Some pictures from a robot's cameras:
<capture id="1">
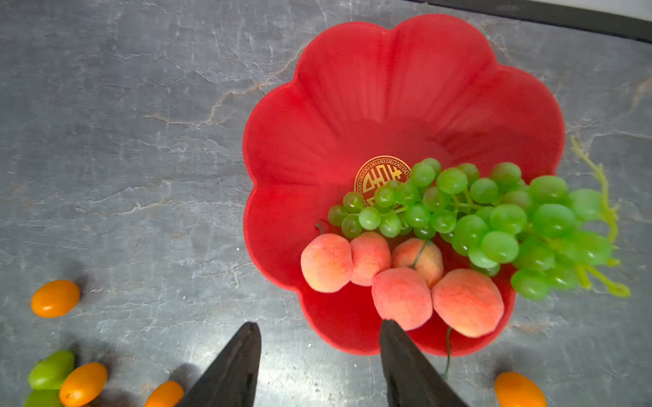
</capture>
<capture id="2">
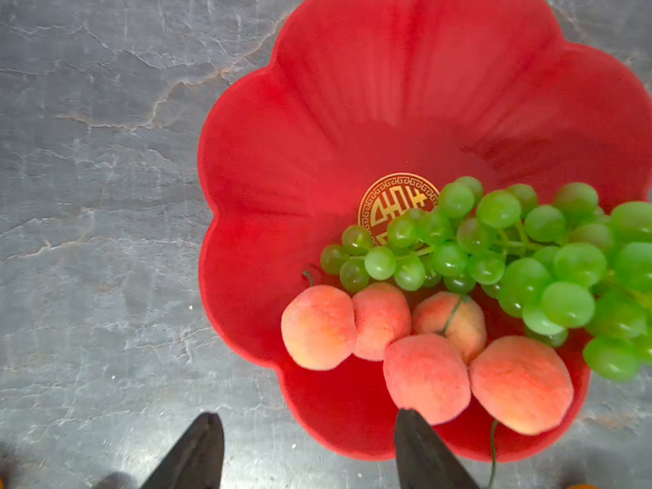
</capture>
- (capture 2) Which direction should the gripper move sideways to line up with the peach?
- Right
